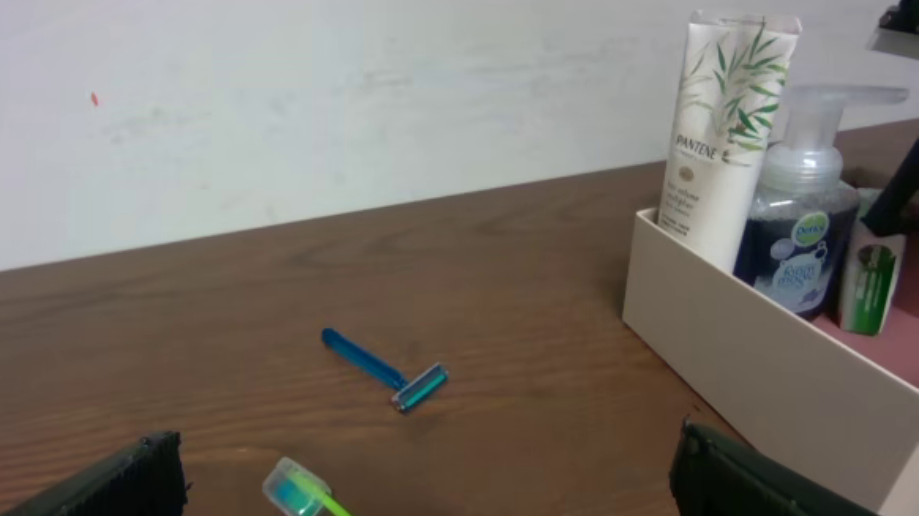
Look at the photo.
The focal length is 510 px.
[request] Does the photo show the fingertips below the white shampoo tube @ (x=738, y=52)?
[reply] Yes.
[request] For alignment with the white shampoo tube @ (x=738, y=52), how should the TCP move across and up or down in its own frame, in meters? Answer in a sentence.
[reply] It's 0.166 m right and 0.059 m up in the gripper's frame.
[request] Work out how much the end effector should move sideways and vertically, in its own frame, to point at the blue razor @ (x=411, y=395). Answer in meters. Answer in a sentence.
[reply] It's 0.004 m left and 0.147 m down in the gripper's frame.
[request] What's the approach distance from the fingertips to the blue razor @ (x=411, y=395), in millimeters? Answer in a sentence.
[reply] For the fingertips to be even with the blue razor @ (x=411, y=395), the arm must advance 194 mm.
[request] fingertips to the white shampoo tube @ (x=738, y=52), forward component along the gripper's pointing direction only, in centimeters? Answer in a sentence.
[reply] The fingertips would draw level with the white shampoo tube @ (x=738, y=52) after a forward move of 21.5 cm.
